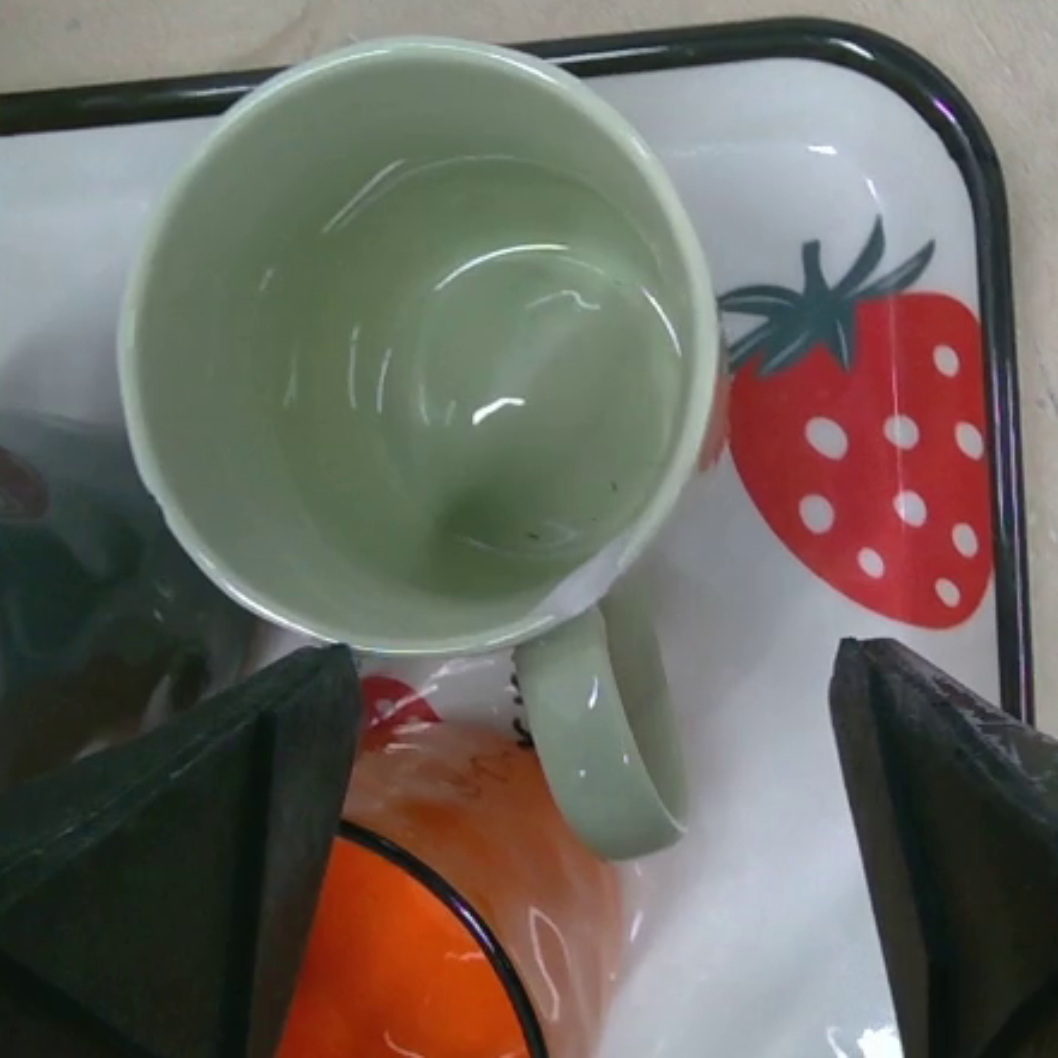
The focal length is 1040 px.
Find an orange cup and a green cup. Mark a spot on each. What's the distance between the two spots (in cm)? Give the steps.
Orange cup: at (464, 948), depth ≈ 14.6 cm
Green cup: at (423, 349), depth ≈ 22.9 cm
Difference across the image ≈ 10.0 cm
Depth difference = 22.9 − 14.6 = 8.3 cm
Distance = √(difference across the image² + depth difference²) = √(10.0² + 8.3²) = 13.0 cm
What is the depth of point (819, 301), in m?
0.22
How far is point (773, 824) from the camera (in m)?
0.23
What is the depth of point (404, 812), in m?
0.16
